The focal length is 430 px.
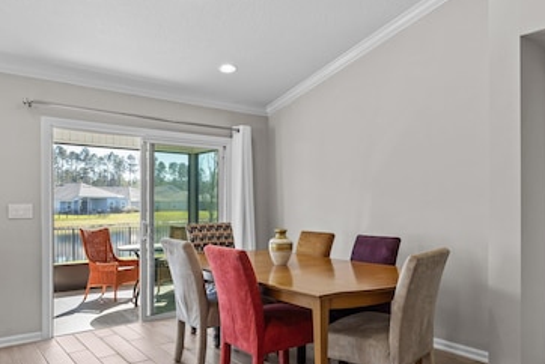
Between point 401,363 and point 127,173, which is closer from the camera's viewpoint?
point 401,363

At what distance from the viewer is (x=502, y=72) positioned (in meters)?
2.50

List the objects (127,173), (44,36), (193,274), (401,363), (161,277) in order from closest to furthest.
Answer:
(401,363), (193,274), (44,36), (161,277), (127,173)

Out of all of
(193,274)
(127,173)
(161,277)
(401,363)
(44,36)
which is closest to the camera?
(401,363)

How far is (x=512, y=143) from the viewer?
2.42 m

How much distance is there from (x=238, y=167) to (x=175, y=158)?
0.70 meters

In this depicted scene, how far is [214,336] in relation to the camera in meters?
3.90

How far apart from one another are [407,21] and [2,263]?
406 cm

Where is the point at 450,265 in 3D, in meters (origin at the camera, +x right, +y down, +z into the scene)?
(1.45, 0.68, 3.28)

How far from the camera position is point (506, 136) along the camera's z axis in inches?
96.8

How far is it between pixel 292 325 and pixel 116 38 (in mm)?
2774

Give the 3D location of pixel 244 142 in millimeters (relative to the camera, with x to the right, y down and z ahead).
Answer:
(-294, -460, 5343)

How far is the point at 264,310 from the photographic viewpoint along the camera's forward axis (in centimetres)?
272

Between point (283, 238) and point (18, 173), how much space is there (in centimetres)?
254

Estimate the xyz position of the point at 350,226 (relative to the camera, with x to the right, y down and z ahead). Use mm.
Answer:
(804, 459, 4334)

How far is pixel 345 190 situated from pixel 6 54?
123 inches

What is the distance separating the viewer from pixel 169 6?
3506 millimetres

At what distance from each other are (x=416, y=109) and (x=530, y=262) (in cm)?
168

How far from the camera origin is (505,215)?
96.2 inches

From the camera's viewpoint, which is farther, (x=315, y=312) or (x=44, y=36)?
(x=44, y=36)

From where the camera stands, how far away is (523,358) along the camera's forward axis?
2.33m

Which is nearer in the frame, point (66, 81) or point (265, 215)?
point (66, 81)

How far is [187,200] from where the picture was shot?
17.3ft
